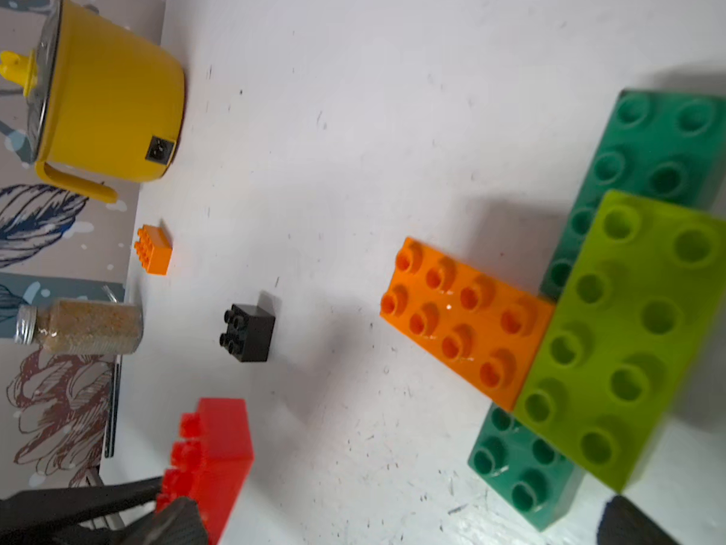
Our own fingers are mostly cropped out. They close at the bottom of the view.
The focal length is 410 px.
jaw tip to the dark green brick at (660, 144) distance ... 116 millimetres
remaining stroke from fingertips to the lime brick at (633, 331) ... 21 millimetres
the orange brick at (467, 319) horizontal side vs hand ... right
fingertips to the orange brick at (467, 319) along approach axis ... 52 millimetres
the lime brick at (633, 331) horizontal side vs hand ... right
axial distance tip to the black square brick at (247, 334) ... 170 millimetres
lateral correction for the black square brick at (247, 334) ... left
the lime brick at (633, 331) vertical misalignment, end effector frame ... up: 35 millimetres
